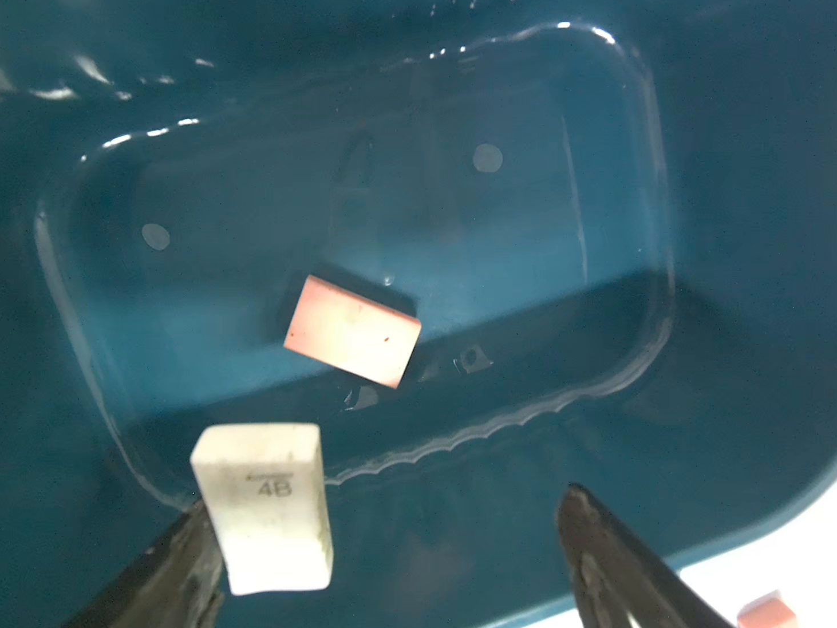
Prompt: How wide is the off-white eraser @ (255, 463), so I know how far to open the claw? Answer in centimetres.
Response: 2.3 centimetres.

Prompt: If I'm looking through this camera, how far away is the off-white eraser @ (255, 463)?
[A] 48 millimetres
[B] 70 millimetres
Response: B

